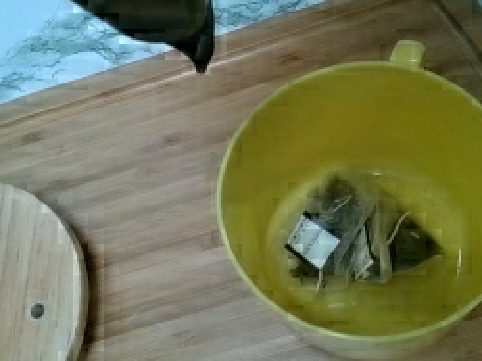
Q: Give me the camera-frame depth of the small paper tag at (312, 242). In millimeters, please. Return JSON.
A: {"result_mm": 261}
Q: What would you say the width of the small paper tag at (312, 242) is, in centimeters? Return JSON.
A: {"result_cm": 2}
